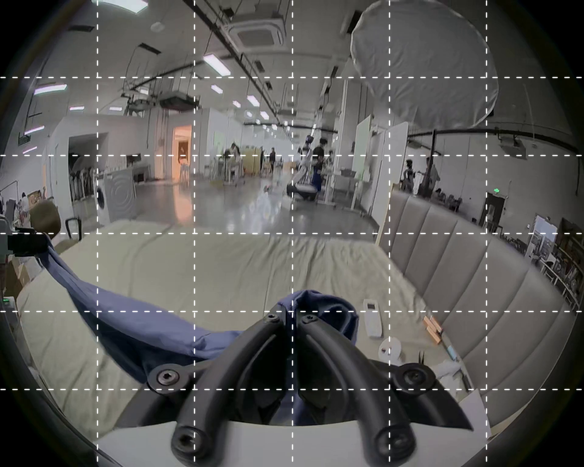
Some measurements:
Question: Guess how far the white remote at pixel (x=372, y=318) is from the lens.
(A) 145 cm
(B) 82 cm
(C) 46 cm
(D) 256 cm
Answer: (C)

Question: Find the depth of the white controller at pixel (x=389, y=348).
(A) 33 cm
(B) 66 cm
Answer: (A)

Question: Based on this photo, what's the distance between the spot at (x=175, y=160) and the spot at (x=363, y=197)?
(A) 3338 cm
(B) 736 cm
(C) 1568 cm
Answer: (B)

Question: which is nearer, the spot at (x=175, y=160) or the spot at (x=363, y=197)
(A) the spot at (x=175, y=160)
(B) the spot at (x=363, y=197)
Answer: (B)

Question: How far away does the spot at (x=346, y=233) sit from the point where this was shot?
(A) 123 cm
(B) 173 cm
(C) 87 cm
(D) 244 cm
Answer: (D)

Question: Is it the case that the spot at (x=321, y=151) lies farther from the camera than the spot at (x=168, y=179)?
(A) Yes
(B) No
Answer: (B)

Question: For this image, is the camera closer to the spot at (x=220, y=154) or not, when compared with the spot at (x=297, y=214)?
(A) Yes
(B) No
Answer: (B)

